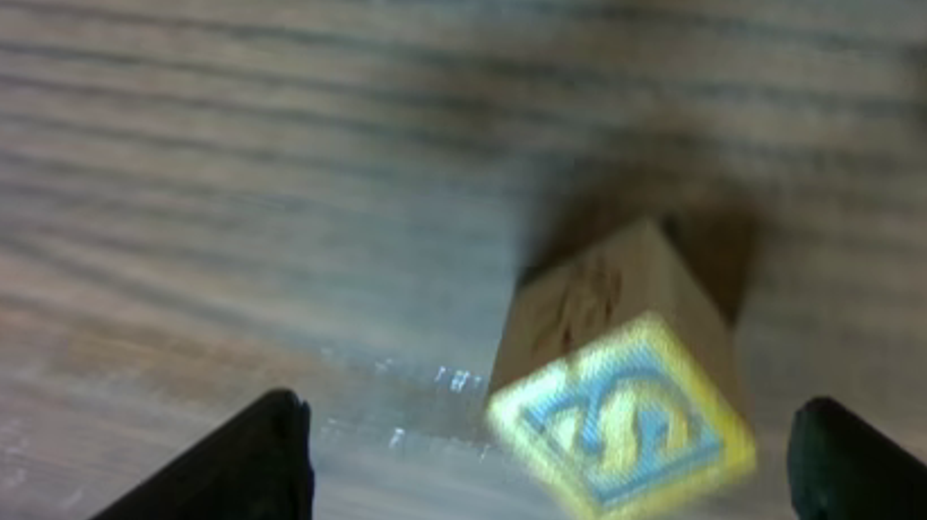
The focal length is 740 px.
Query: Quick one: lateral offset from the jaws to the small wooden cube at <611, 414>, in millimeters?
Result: right: 6 mm
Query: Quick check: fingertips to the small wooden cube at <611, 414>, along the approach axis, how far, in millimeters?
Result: 8 mm
